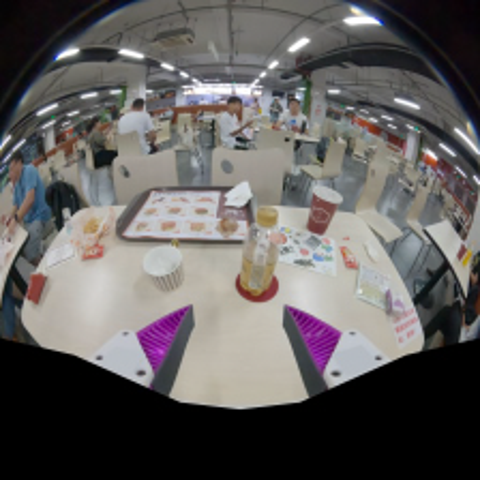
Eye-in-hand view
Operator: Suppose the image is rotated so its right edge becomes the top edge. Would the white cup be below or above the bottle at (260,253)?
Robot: below
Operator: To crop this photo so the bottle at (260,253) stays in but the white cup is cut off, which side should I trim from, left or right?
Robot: left
